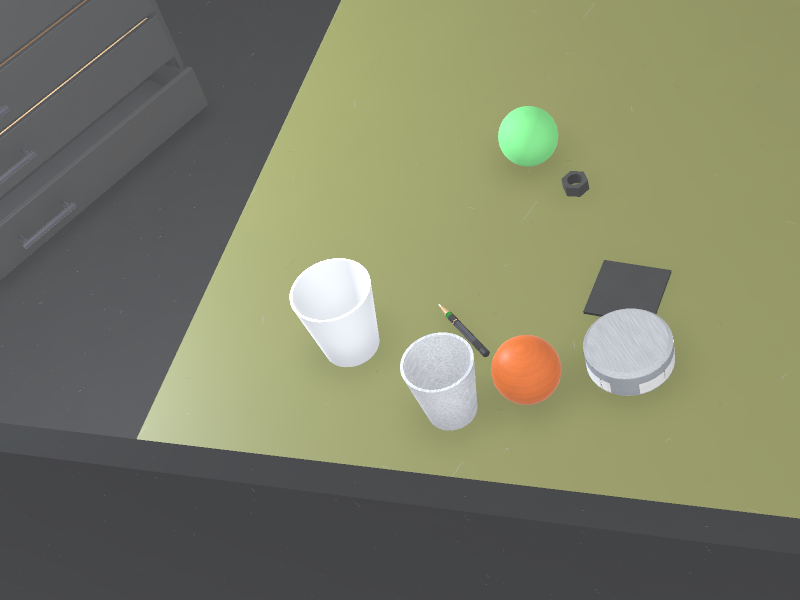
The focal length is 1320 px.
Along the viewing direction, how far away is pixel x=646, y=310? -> 1.31 meters.
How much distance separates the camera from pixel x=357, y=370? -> 1.35 meters.
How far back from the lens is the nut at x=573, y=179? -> 1.45 meters.
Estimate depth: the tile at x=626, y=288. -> 1.33 meters.
